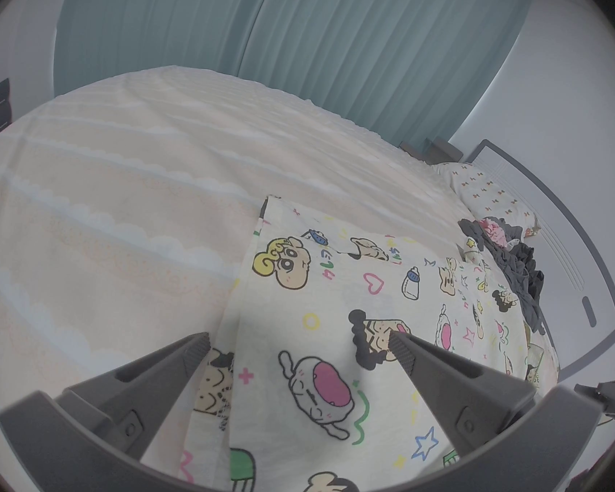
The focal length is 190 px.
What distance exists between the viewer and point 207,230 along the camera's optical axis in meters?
0.126

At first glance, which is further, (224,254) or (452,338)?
(452,338)

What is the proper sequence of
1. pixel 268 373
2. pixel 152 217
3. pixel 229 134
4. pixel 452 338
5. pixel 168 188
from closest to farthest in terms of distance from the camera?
pixel 268 373
pixel 152 217
pixel 168 188
pixel 452 338
pixel 229 134

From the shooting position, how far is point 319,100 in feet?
3.390

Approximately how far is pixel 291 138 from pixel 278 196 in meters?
0.197

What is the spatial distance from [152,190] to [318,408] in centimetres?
19.4

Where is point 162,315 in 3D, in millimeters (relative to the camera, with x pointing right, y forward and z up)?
(-77, 81, -38)

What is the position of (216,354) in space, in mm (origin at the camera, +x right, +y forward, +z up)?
(-46, 81, -56)

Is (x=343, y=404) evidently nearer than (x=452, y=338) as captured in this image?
Yes

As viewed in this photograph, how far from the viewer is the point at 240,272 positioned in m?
0.117

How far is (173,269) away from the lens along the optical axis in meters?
0.098

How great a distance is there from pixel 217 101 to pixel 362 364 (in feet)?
1.672

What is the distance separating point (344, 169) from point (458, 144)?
1.596 meters

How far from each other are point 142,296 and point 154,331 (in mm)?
21

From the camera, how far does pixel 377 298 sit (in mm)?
145

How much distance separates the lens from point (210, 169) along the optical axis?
167 mm

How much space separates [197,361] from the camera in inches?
2.90

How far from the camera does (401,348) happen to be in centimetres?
7.9

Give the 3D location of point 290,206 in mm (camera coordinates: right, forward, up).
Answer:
(-16, 169, 36)

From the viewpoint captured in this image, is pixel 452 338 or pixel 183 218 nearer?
pixel 183 218

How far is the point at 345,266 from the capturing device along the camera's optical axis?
0.152 metres

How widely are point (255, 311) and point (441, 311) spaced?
0.187 metres

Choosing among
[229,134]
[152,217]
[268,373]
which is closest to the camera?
[268,373]
